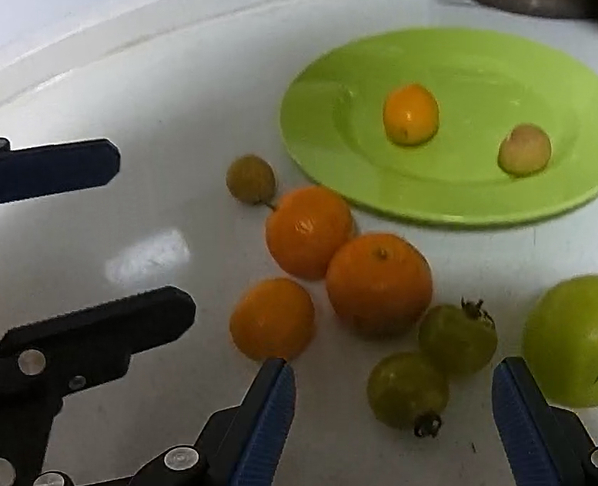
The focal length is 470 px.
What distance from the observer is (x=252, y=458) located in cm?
8.5

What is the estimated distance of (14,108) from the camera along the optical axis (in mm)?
455

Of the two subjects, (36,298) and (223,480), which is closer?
(223,480)

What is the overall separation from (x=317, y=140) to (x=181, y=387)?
15.6 centimetres

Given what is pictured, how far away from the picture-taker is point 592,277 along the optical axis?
0.141 meters

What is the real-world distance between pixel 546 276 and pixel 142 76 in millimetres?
389

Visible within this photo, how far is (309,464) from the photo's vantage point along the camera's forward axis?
16.2cm

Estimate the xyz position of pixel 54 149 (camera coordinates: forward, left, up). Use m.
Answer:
(0.152, 0.089, 0.032)

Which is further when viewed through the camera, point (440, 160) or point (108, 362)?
point (440, 160)

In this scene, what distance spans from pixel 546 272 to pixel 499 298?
0.028 m

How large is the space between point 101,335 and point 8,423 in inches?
1.35

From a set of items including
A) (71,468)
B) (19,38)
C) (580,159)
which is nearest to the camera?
(71,468)

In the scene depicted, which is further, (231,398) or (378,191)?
(378,191)

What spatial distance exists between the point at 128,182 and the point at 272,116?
10.9cm

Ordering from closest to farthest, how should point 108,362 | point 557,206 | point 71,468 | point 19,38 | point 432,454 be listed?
point 108,362, point 432,454, point 71,468, point 557,206, point 19,38

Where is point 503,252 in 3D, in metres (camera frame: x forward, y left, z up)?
(0.209, -0.096, -0.005)

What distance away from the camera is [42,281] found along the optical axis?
10.07 inches

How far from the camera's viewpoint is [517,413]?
8.9cm

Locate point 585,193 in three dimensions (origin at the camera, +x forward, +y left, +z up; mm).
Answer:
(198, -137, 24)

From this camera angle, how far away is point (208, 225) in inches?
10.22

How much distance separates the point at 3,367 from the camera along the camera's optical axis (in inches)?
3.57

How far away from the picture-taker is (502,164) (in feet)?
0.770

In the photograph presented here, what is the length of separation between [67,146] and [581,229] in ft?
0.768
